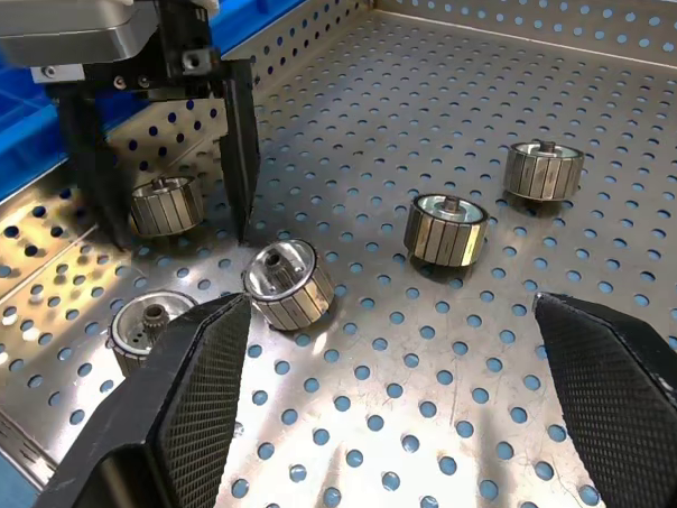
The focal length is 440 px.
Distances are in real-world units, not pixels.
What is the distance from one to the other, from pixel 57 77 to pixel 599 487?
21.4 cm

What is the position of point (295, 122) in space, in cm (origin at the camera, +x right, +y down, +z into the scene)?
(-3.0, -9.2, 31.0)

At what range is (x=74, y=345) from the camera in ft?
0.649

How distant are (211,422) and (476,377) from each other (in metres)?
0.134

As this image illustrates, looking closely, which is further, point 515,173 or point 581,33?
point 581,33

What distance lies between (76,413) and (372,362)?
0.124 metres

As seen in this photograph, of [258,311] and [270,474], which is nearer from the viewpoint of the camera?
[270,474]

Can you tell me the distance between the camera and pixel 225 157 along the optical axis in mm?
211

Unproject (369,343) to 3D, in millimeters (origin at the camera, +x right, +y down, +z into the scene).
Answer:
(14, 40, 193)

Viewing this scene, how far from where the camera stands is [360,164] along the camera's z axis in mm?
277

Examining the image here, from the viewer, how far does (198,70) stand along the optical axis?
0.179 meters

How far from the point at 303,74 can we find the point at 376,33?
0.301 feet

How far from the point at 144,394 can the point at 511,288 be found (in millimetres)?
183

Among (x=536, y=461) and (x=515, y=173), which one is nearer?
(x=536, y=461)

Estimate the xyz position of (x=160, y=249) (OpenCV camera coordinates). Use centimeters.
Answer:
(-9.5, -0.2, 23.6)

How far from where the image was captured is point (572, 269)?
0.213 m

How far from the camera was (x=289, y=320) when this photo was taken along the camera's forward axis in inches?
7.66

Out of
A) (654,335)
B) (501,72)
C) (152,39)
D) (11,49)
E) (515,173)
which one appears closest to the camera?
(654,335)

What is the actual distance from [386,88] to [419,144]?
74 millimetres

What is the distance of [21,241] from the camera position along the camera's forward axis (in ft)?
0.705

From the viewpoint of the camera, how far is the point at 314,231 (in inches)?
9.47

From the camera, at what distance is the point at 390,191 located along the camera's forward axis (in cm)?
26.0

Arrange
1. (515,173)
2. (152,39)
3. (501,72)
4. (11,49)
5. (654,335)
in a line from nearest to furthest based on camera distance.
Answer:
(654,335) < (11,49) < (152,39) < (515,173) < (501,72)
